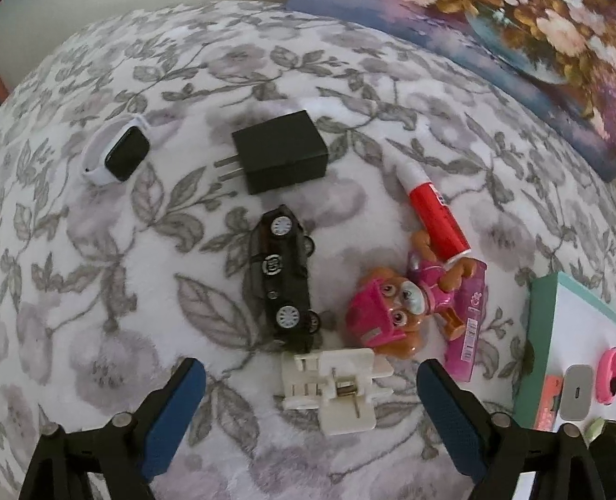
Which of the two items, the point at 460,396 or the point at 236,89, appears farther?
the point at 236,89

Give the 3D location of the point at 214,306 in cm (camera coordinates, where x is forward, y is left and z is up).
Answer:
(14.9, 5.3, -3.1)

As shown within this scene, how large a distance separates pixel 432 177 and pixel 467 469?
0.623 ft

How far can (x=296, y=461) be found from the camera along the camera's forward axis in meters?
0.122

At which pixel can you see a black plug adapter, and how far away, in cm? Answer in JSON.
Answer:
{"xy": [280, 153], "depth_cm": 15.8}

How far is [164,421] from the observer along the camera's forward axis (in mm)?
68

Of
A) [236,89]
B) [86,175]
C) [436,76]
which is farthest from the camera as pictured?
[436,76]

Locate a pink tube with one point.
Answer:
(469, 323)

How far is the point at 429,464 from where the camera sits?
0.125 meters

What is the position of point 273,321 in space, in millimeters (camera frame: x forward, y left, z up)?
(123, 16, -32)

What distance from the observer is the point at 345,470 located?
0.122 meters

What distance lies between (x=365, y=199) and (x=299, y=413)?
138 mm

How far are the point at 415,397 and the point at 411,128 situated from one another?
20.5 cm

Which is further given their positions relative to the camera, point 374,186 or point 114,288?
point 374,186

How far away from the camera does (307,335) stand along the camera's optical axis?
12.6cm

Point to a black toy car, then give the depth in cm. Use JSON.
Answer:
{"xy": [283, 281], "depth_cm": 12.7}

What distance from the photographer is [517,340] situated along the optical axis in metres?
0.159

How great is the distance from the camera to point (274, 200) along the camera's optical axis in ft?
0.578

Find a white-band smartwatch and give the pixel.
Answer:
(115, 153)

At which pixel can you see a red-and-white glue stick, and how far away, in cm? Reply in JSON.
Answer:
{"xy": [437, 215], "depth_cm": 16.3}

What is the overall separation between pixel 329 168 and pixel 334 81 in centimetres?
10.7

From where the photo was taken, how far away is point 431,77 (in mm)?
254
